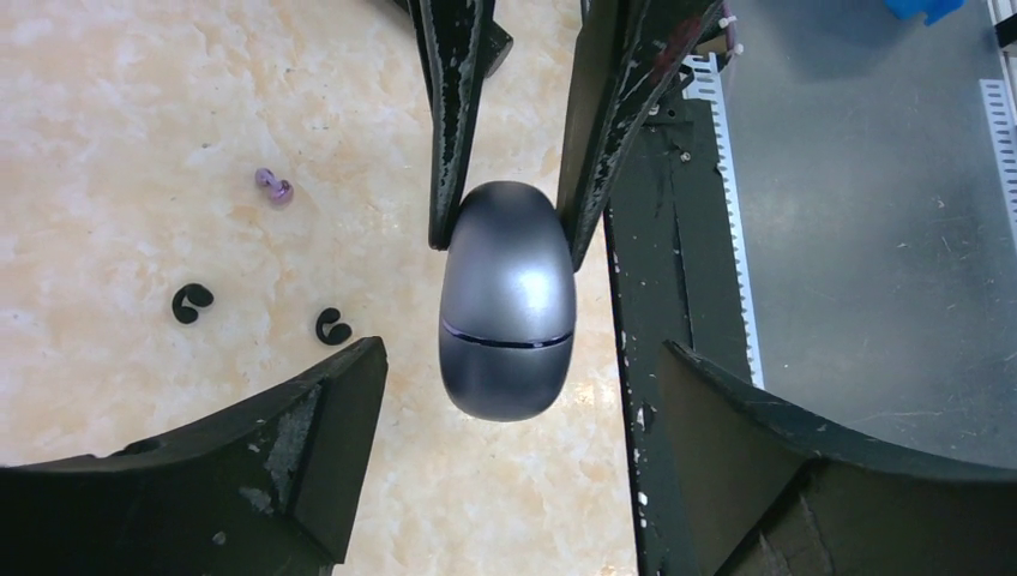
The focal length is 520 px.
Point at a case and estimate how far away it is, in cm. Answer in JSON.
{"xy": [505, 313], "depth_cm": 9.3}
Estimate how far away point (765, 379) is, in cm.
45.0
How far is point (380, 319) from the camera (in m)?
0.382
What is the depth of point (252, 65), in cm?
38.7
